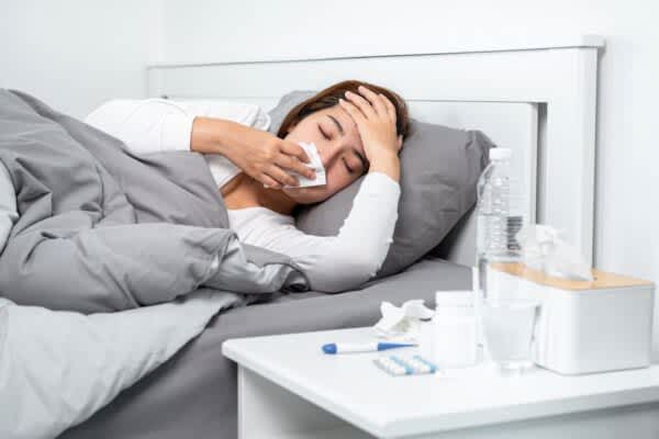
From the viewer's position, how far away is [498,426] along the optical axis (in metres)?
1.08

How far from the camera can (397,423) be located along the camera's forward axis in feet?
3.24

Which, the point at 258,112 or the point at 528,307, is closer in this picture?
the point at 528,307

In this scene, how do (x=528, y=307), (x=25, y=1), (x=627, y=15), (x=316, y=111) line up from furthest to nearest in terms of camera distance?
(x=25, y=1)
(x=316, y=111)
(x=627, y=15)
(x=528, y=307)

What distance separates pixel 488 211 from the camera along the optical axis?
1.48 m

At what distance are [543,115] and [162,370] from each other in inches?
32.8

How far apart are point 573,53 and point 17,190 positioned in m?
0.93

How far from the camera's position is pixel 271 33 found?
8.86 feet

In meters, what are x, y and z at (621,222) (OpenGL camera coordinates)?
(0.49, 0.00, -1.60)

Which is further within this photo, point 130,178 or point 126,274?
point 130,178

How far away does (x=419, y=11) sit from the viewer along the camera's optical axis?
207cm

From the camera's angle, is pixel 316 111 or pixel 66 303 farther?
pixel 316 111

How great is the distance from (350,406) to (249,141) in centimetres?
85

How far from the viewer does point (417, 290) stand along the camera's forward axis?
162cm

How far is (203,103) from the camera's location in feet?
6.82

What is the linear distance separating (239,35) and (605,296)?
189cm

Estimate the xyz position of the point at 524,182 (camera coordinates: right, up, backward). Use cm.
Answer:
(35, 7, -171)

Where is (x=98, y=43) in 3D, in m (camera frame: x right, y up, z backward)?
(-0.78, 0.60, -3.24)

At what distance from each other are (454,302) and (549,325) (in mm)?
121

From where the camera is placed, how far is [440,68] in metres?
1.93

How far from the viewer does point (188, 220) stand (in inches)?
64.7

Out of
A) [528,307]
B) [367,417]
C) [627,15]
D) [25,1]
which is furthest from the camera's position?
[25,1]

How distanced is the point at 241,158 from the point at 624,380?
2.85 feet
